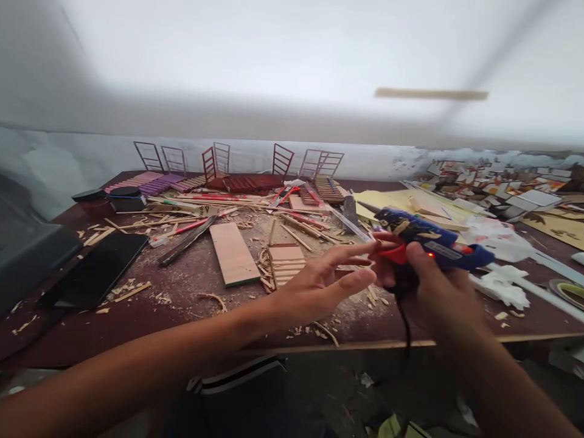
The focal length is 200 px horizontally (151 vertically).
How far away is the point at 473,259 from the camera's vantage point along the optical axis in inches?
7.82

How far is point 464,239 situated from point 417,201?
0.20m

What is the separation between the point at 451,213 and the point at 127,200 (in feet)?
2.77

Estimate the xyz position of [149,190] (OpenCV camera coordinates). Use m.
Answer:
(-0.368, -0.098, 0.460)

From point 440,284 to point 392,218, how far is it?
0.279 ft

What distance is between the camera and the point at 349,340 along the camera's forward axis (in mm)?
272

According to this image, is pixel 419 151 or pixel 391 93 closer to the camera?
pixel 391 93

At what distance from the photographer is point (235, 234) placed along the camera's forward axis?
0.37 m

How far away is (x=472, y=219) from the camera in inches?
21.75

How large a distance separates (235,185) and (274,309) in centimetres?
41.0

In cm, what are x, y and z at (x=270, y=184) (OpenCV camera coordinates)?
(-6.3, -12.6, 53.9)

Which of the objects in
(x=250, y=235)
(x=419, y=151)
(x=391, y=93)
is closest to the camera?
(x=250, y=235)

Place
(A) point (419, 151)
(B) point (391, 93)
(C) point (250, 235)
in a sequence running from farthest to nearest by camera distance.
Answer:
(A) point (419, 151) → (B) point (391, 93) → (C) point (250, 235)

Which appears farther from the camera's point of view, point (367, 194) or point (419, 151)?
point (419, 151)

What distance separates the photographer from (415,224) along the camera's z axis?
20.4 centimetres

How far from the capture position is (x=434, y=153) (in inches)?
30.38

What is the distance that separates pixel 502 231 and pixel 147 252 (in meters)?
0.73

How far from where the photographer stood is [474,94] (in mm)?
576

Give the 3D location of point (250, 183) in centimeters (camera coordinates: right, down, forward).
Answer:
(-11.6, -12.9, 52.3)

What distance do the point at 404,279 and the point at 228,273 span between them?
0.754 ft

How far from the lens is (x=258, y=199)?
1.674ft

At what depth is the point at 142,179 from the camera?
49.5 centimetres
